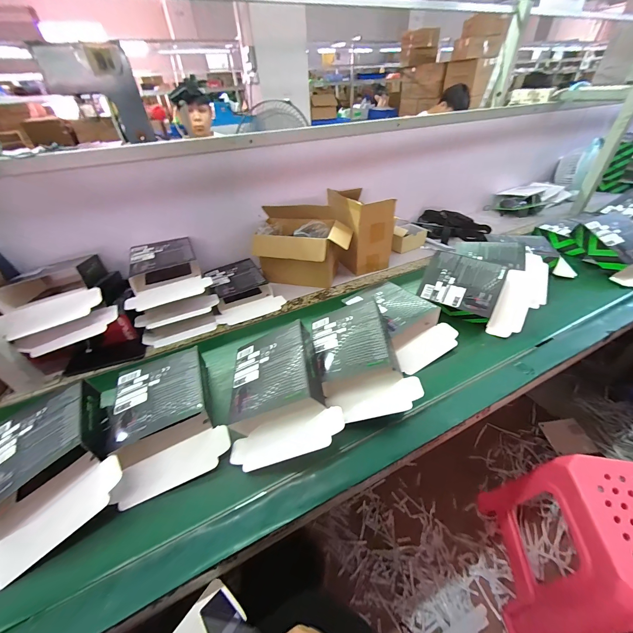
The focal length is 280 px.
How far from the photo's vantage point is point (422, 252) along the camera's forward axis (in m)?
1.07

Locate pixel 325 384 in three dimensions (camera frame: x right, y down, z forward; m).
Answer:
(0.020, 0.142, 0.572)

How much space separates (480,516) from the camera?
1.04m

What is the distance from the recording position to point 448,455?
1.14m

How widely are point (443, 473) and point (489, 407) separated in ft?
2.48

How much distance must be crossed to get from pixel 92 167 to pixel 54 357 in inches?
23.27

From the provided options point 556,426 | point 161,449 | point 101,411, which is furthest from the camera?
point 556,426

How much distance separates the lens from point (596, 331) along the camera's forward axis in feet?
2.18

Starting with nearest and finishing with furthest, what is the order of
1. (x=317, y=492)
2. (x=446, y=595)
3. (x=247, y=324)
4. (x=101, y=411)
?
(x=317, y=492), (x=101, y=411), (x=247, y=324), (x=446, y=595)

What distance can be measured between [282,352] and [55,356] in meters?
0.56

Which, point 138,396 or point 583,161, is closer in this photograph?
point 138,396

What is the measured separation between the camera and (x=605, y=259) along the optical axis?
0.87m

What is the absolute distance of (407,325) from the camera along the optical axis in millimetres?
633

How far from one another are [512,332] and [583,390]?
1154 millimetres

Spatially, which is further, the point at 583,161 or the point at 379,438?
the point at 583,161

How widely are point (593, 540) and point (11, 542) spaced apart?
1.08m

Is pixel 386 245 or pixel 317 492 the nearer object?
pixel 317 492

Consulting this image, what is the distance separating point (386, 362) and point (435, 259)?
1.374 feet

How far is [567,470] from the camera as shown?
700 mm

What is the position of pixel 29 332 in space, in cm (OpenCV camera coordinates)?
(-58.0, 3.3, 55.7)

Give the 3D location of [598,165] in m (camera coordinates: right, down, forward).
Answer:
(1.221, -0.653, 1.194)

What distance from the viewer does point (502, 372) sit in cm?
58.1

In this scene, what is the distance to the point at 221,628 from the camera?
34.1 cm
